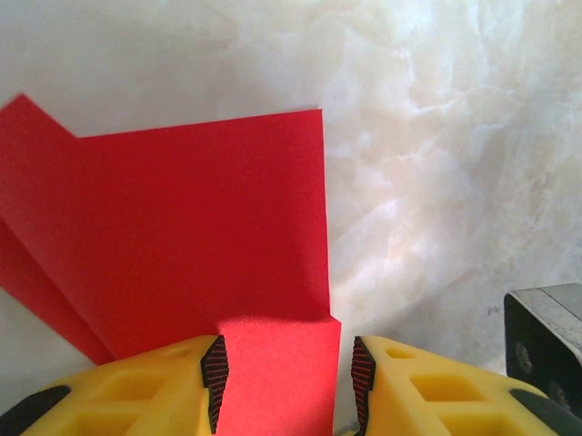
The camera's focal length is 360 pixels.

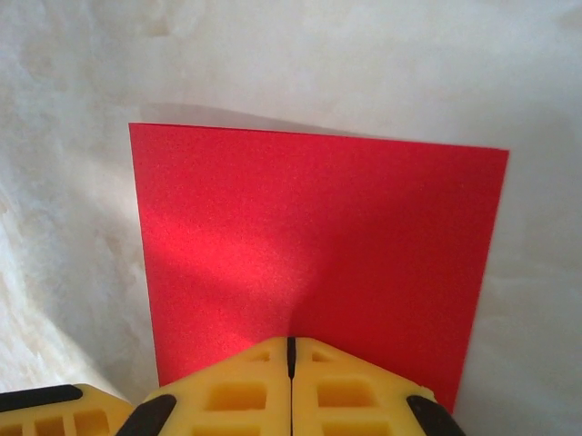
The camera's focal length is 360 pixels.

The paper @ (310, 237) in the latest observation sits 8cm from the camera.
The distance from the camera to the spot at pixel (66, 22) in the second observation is 12cm.
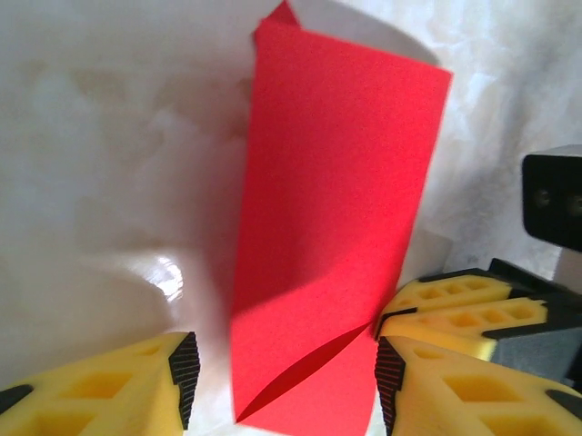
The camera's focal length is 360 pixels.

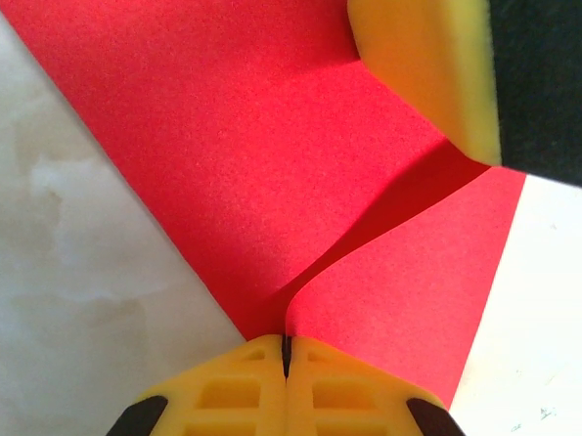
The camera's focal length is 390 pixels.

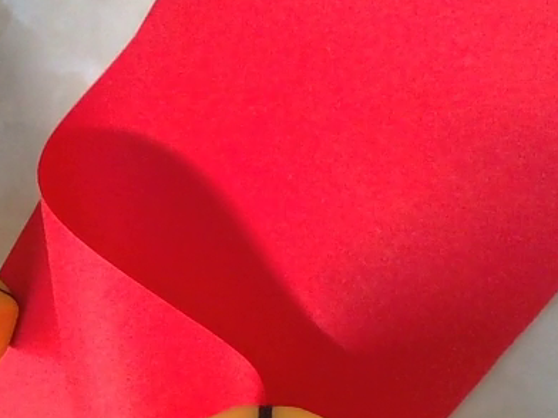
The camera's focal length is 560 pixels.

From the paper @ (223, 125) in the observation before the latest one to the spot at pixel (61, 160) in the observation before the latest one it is 3cm.
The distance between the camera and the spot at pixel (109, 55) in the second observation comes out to 11cm.
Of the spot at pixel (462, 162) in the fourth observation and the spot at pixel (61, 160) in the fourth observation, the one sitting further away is the spot at pixel (462, 162) in the fourth observation.
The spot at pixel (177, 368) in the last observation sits 11cm from the camera.
